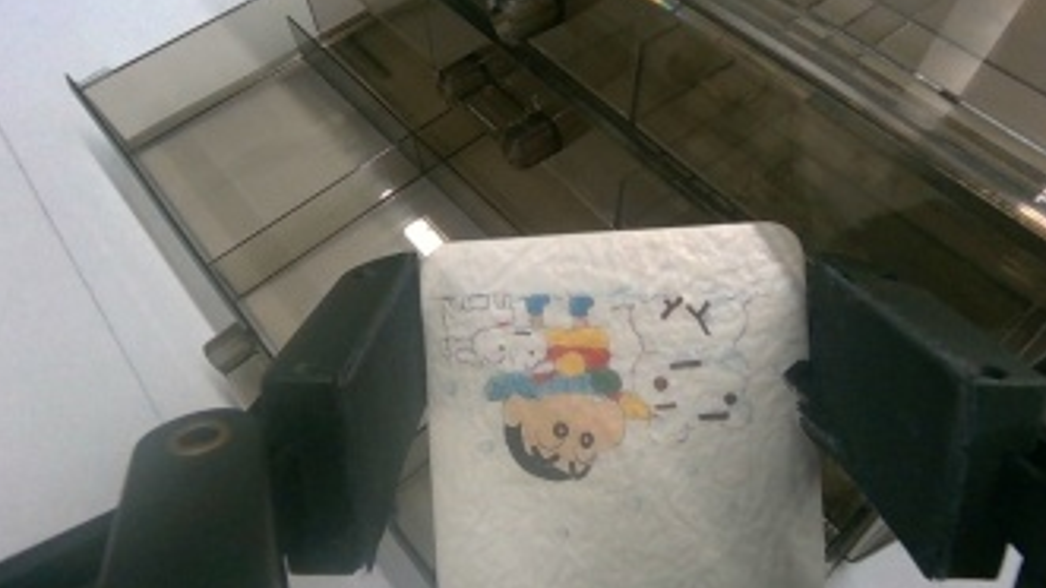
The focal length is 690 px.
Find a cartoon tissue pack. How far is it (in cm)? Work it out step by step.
Location: (627, 488)
Edges: (430, 437), (799, 416)
Span in pixels = √((799 − 430)² + (437 − 416)²) = 370 px
Physical span ≈ 4.7 cm
Depth = focal length × physical span / span in pixels = 690 × 4.7 / 370 = 8.8 cm
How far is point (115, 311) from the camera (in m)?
0.189
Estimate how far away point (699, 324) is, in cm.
8.9
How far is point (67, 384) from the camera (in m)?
0.177
